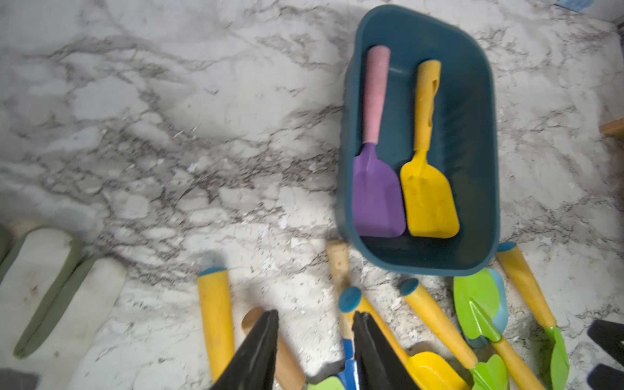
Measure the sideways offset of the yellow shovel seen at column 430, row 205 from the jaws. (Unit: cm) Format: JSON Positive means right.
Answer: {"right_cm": 13.7}
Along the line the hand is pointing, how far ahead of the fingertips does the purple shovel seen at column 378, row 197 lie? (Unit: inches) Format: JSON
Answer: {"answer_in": 6.3}
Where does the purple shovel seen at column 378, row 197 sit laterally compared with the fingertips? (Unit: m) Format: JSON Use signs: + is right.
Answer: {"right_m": 0.072}
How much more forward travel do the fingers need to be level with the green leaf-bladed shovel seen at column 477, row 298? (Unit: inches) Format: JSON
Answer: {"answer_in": 4.7}
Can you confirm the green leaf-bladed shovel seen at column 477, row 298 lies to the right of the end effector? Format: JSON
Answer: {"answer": true}
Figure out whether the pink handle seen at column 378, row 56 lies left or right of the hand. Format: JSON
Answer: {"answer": "right"}
